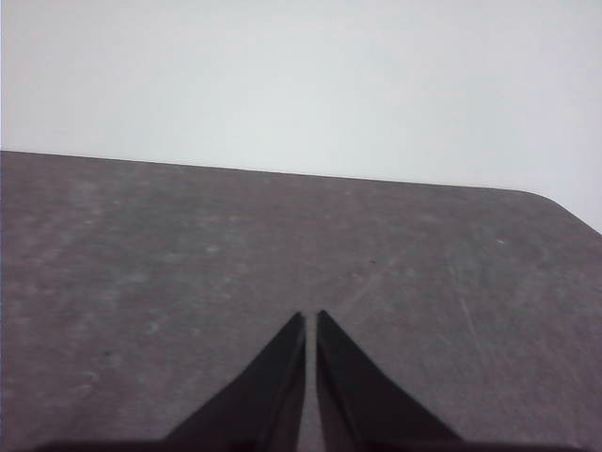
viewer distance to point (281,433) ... 8 cm
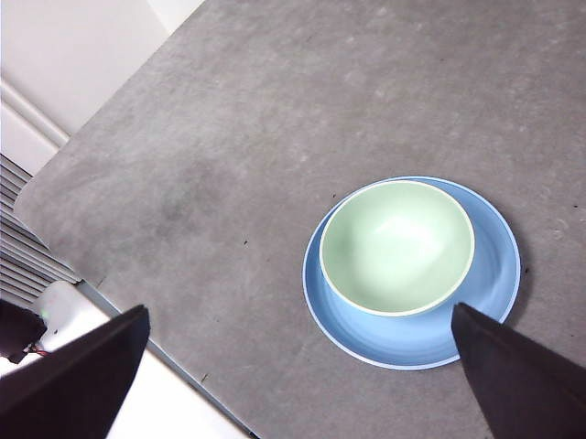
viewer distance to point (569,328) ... 34 cm
